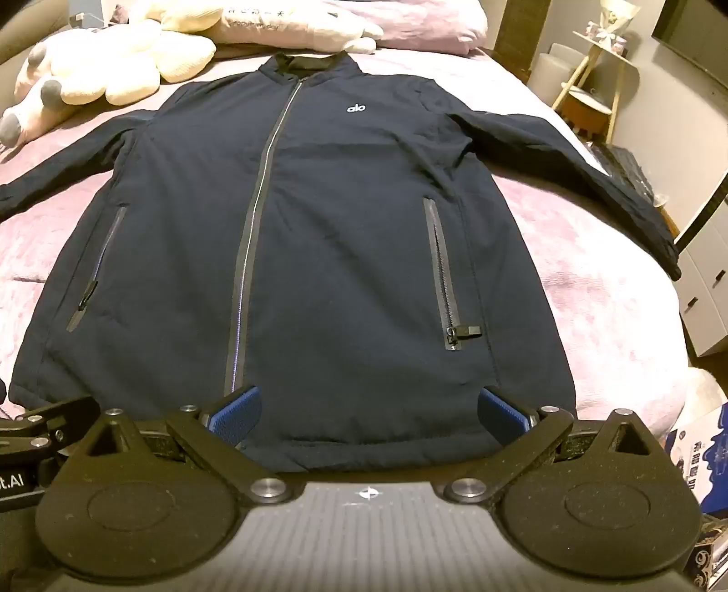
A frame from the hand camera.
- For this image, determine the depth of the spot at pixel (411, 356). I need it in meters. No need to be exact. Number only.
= 0.24
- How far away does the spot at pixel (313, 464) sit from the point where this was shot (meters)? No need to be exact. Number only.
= 0.19
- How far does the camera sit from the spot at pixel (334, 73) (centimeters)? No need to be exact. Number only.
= 50
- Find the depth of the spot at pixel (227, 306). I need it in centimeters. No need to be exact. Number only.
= 25
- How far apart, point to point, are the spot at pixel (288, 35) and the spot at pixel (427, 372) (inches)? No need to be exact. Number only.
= 33
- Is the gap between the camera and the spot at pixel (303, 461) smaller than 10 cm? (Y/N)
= N
